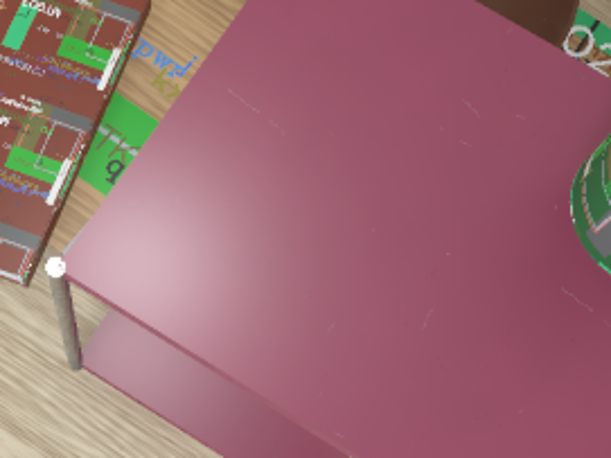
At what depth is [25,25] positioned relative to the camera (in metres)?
0.694

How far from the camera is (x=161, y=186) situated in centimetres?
50.2

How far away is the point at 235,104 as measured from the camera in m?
0.519

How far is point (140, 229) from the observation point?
495mm

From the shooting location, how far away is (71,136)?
675 mm

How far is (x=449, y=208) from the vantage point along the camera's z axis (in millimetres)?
517

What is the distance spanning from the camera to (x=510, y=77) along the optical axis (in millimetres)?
542
